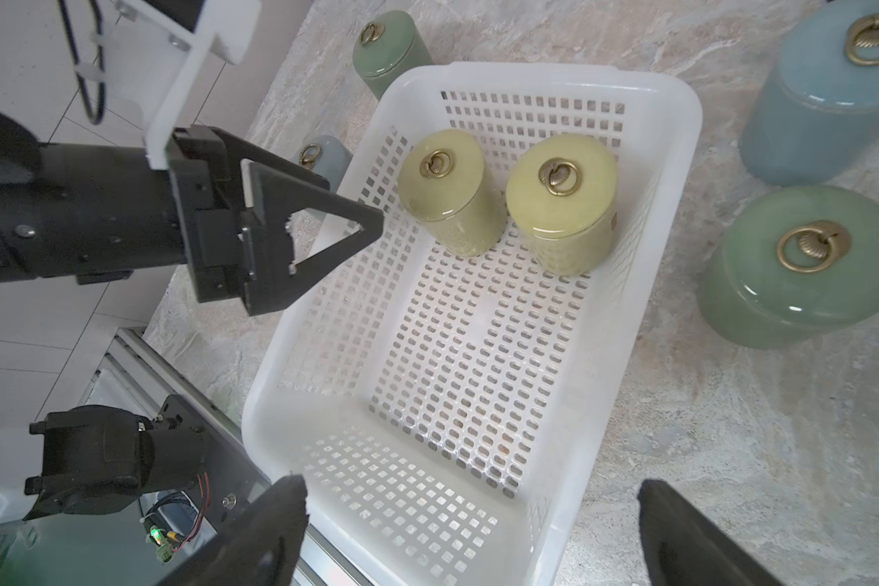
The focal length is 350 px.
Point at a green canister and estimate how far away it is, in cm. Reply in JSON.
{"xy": [810, 264], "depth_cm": 18.8}
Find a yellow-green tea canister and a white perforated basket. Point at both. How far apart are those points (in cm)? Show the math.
Yellow-green tea canister: at (449, 191), depth ≈ 28.8 cm
White perforated basket: at (435, 389), depth ≈ 35.5 cm
Difference across the image ≈ 17.1 cm
Depth difference = 35.5 - 28.8 = 6.7 cm
Distance = √(difference across the image² + depth difference²) = √(17.1² + 6.7²) = 18.4 cm
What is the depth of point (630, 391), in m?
0.289
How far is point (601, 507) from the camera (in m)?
0.276
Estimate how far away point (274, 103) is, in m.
0.609
